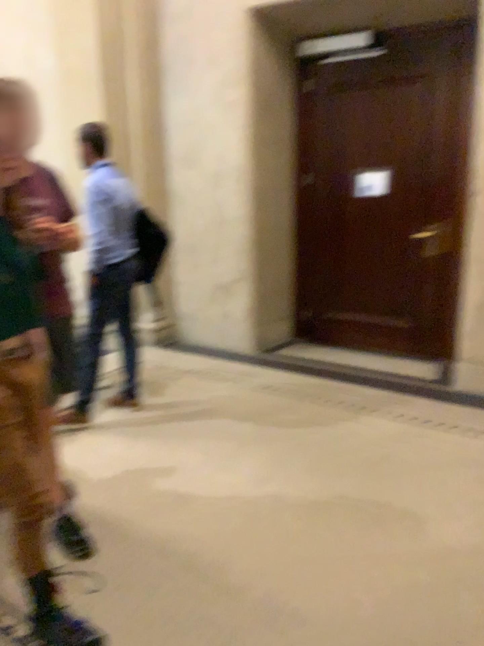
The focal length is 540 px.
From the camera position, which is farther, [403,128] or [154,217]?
[154,217]

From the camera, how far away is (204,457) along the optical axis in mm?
2928

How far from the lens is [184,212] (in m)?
4.79

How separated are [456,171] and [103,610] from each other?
3.68 meters

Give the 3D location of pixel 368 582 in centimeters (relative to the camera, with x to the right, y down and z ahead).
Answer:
(46, 96, 199)

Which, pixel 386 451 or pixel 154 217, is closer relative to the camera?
pixel 386 451

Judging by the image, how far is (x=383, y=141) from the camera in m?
4.29

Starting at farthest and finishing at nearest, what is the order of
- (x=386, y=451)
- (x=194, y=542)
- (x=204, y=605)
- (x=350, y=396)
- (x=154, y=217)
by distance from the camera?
(x=154, y=217) → (x=350, y=396) → (x=386, y=451) → (x=194, y=542) → (x=204, y=605)

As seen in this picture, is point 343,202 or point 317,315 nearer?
point 343,202

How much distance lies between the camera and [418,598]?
6.29 ft

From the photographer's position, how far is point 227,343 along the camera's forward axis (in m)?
4.89

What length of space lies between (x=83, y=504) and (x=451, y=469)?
5.94ft

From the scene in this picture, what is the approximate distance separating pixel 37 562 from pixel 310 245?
3620 mm

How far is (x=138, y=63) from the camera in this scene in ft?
14.8

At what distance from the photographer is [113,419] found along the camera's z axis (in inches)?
135

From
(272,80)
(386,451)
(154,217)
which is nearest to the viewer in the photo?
(386,451)

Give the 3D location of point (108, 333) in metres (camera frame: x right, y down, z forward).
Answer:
(-0.83, 0.07, 3.36)

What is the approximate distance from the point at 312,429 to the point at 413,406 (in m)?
0.76

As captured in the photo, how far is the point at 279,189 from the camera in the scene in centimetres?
464

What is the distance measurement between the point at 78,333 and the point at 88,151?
1.26 metres

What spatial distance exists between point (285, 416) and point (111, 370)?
3.76ft

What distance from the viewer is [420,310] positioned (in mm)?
4453

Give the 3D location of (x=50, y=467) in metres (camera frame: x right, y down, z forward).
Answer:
(-0.63, 0.48, 1.78)
